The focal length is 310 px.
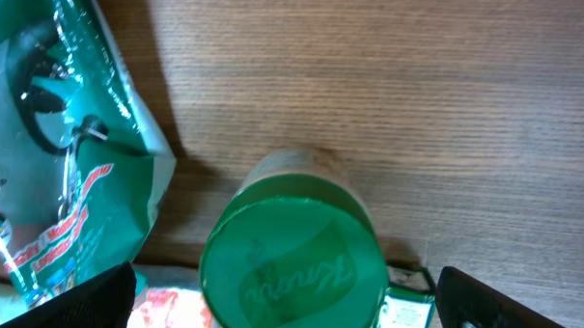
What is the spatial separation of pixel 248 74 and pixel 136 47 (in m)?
0.067

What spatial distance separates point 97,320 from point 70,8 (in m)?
0.145

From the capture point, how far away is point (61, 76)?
156 millimetres

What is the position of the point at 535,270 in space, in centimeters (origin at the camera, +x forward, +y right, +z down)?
(19.6, 15.1, 6.6)

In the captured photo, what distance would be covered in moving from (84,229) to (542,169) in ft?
0.855

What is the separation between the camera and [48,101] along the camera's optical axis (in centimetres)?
16.0

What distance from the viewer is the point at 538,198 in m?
0.186

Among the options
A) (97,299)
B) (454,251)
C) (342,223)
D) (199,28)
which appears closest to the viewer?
(97,299)

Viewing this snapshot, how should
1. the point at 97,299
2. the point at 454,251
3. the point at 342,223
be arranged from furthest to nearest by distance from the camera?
the point at 454,251, the point at 342,223, the point at 97,299

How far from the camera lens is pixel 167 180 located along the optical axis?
0.595 feet

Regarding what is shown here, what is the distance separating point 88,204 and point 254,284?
0.113 meters

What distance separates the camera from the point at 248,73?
0.179 meters

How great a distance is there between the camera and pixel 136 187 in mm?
169

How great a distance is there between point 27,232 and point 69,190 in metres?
0.033

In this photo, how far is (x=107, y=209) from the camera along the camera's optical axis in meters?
0.165

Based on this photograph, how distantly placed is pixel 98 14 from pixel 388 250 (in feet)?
0.683

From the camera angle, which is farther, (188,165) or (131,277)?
(188,165)

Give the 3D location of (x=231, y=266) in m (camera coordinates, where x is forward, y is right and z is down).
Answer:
(0.110, -0.021, 0.036)

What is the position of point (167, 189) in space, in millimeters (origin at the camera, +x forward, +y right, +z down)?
(197, -79, 16)

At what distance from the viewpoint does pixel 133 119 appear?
168 millimetres

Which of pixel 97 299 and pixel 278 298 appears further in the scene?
pixel 278 298

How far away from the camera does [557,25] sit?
16.5cm

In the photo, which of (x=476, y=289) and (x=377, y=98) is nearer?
(x=476, y=289)
